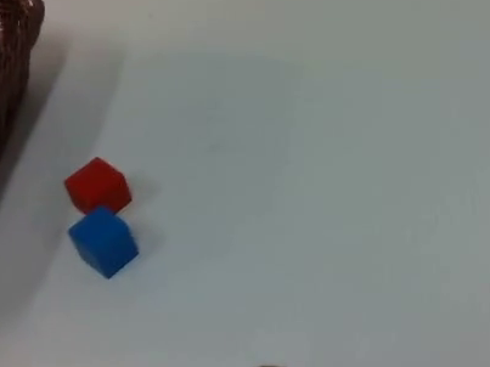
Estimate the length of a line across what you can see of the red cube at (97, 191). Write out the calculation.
Physical size ≈ 3.9 cm
Opposite edges: (75, 207), (121, 174)
Apparent size = √((121 - 75)² + (207 - 174)²) = 57 px
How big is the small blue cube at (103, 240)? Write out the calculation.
Physical size ≈ 4.0 cm
Opposite edges: (84, 217), (124, 265)
Apparent size = √((124 - 84)² + (265 - 217)²) = 62 px
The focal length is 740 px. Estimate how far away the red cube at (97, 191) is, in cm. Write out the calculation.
Depth = focal length · physical size / apparent size = 740 · 3.9 / 57 = 50.6 cm
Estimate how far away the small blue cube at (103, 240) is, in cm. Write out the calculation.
Depth = focal length · physical size / apparent size = 740 · 4.0 / 62 = 47.7 cm
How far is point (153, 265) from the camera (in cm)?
49.1
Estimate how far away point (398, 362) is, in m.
0.434
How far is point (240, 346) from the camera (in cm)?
44.7
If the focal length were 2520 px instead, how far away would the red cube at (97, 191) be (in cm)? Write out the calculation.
Depth = focal length · physical size / apparent size = 2520 · 3.9 / 57 = 172.4 cm
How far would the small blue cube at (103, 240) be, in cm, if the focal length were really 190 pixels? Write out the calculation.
Depth = focal length · physical size / apparent size = 190 · 4.0 / 62 = 12.3 cm
